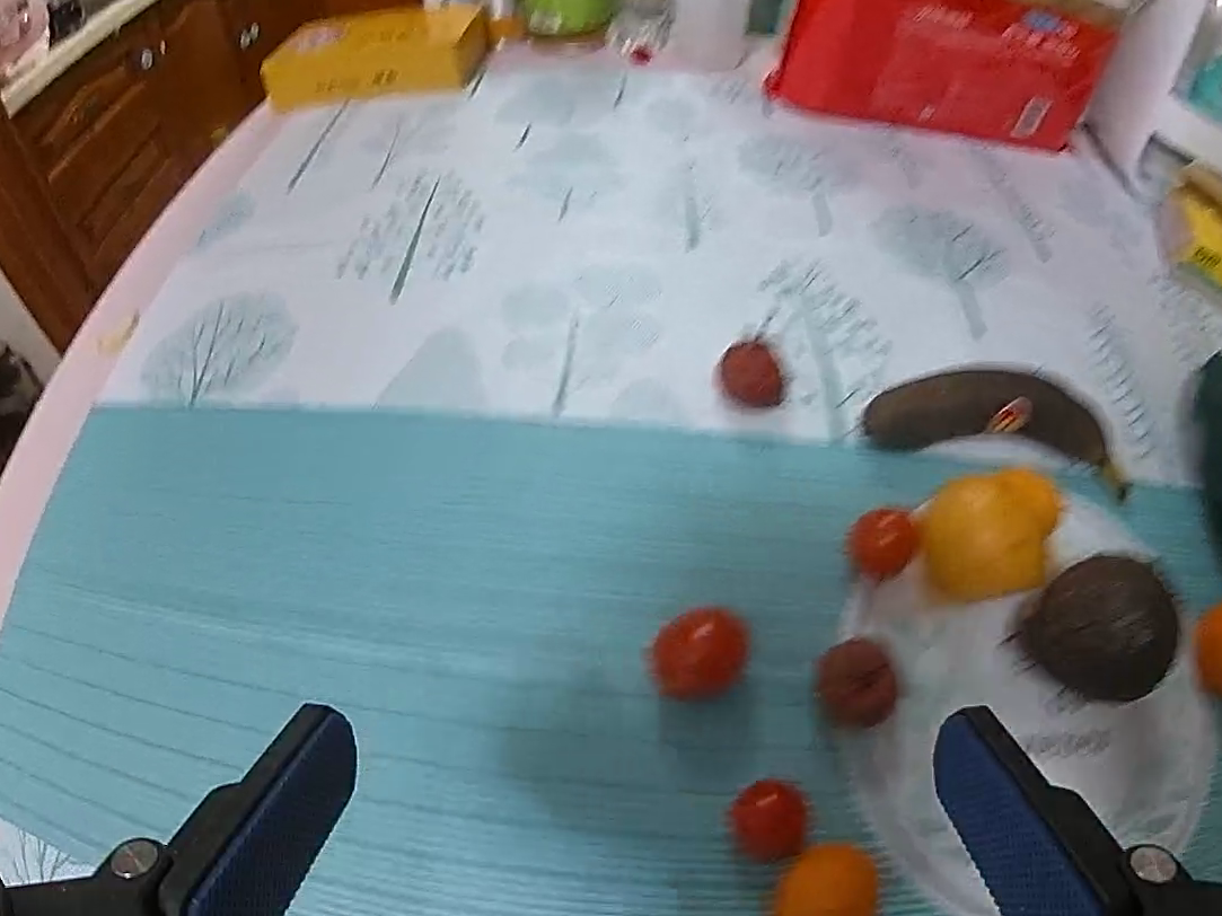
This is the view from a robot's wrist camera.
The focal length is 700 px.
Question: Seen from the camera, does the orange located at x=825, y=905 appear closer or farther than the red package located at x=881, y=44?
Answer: Closer

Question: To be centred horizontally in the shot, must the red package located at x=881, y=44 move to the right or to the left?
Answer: Left

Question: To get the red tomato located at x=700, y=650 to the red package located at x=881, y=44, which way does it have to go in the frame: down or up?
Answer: Up

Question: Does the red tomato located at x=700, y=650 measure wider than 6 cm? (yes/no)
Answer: No

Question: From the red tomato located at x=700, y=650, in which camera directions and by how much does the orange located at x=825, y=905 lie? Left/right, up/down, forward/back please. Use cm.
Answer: Right: 3.5 cm, then down: 7.1 cm, then back: 4.7 cm

